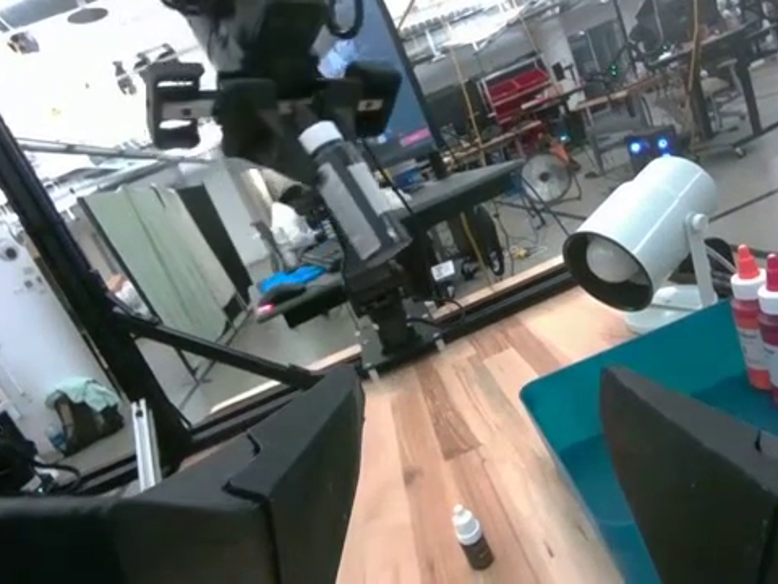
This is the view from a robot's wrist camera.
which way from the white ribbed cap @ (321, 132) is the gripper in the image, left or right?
right
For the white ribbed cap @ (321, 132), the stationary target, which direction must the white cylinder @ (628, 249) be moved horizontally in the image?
left
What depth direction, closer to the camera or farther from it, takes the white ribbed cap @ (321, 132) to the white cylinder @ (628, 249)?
farther
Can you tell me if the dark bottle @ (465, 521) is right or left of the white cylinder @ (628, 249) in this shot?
left
